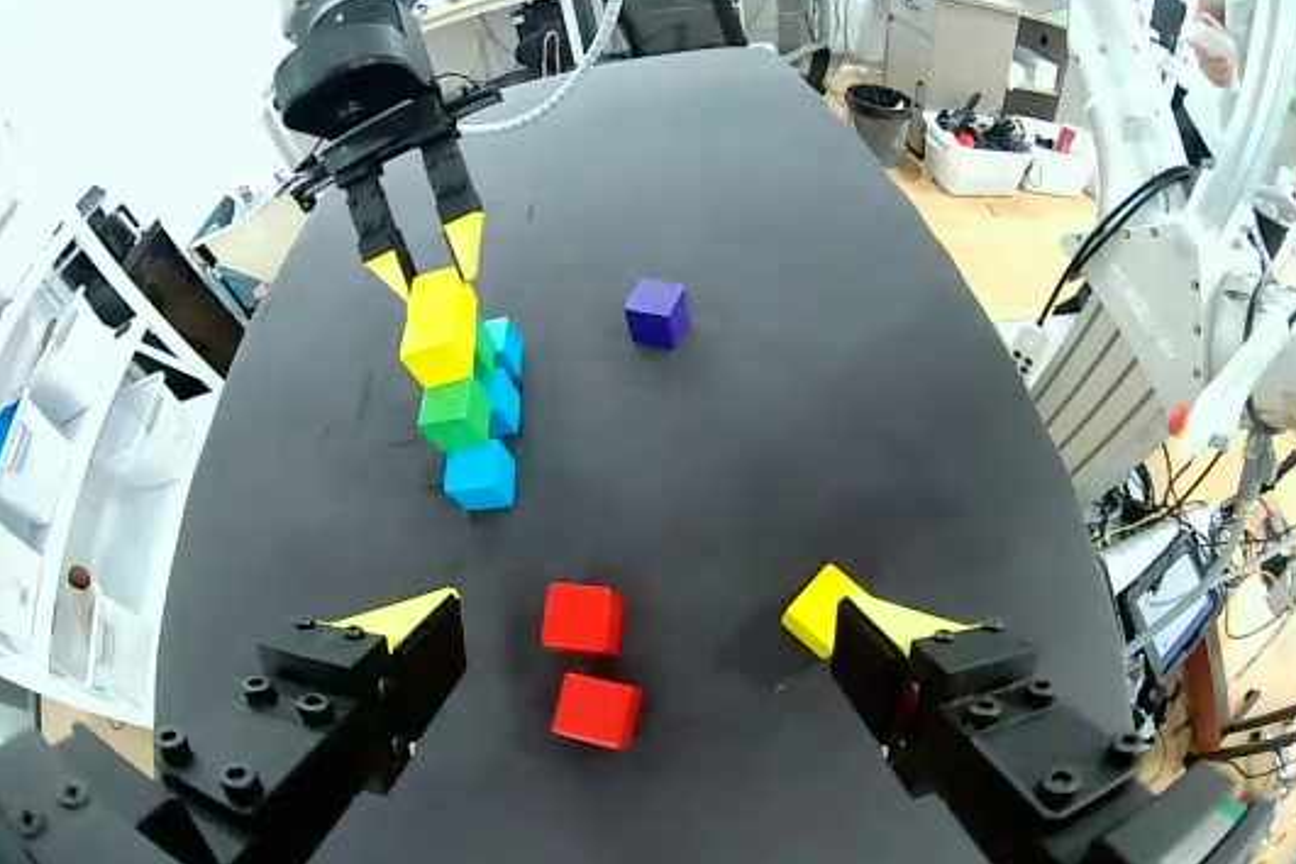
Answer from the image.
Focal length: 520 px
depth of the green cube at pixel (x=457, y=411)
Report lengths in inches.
9.9 inches
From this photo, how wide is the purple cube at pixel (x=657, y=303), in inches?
1.5 inches
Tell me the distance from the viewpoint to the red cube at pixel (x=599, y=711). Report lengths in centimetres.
19.2 centimetres
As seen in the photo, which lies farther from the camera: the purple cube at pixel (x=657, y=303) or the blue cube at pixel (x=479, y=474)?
the purple cube
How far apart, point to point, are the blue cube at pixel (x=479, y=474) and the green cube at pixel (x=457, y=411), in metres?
0.037 metres
